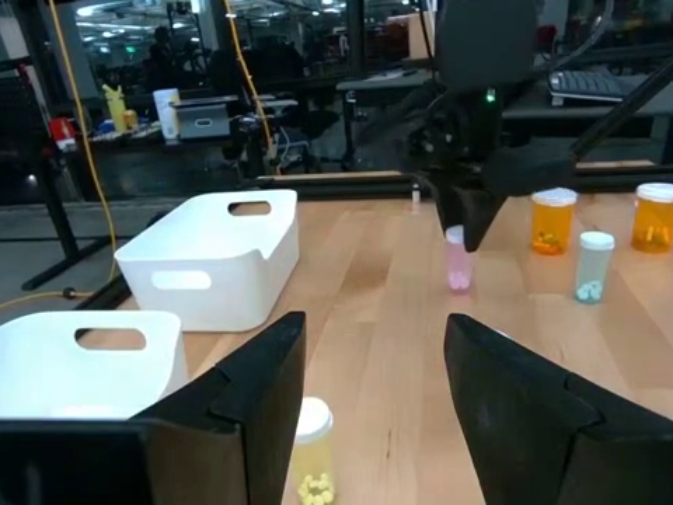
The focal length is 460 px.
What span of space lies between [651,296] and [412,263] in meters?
0.239

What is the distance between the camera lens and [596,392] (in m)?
0.067

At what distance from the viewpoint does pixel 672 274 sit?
1.503 ft

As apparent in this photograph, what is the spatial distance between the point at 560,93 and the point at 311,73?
7.318 ft

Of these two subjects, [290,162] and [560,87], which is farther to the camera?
[290,162]

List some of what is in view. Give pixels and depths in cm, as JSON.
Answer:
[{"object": "pink bottle", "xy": [459, 264], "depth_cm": 45.2}]

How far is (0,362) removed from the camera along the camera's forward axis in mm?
308

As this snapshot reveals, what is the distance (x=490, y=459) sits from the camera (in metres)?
0.081

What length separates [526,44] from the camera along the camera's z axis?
0.915ft

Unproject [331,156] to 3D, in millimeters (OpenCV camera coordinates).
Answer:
(-32, -623, 2955)

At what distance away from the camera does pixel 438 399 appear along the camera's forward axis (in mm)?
331

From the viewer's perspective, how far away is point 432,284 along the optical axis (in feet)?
1.601

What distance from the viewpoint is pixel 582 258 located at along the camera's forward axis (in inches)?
16.15

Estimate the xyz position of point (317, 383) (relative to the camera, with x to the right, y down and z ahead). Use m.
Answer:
(-0.015, 0.104, 0.359)

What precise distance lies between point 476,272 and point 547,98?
2.499ft

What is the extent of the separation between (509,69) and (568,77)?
100.8 centimetres

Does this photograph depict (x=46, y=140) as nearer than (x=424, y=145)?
No

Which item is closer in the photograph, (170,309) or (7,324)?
(7,324)
